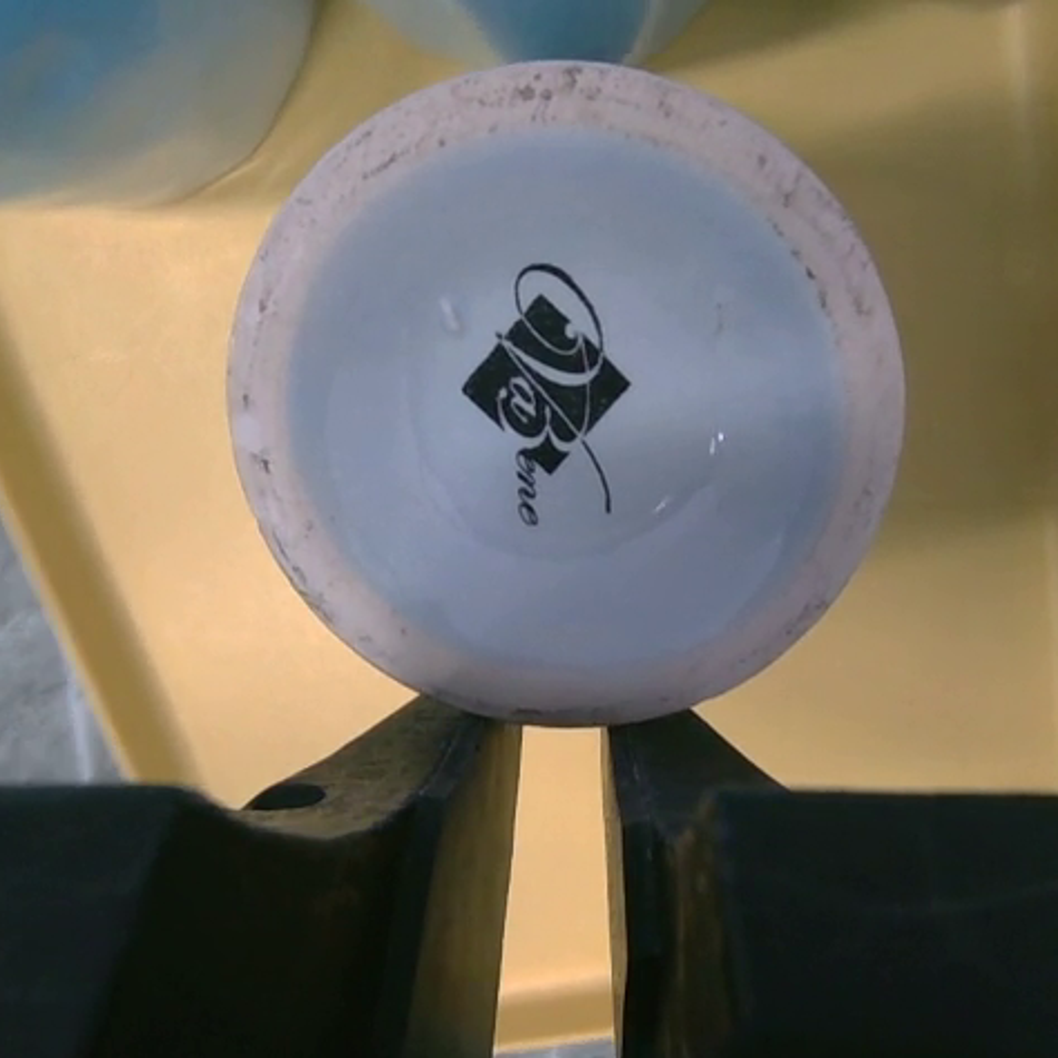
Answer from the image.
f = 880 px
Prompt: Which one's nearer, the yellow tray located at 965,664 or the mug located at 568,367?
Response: the mug

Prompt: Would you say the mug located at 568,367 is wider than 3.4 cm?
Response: yes

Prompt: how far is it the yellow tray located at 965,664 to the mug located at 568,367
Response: roughly 144 mm

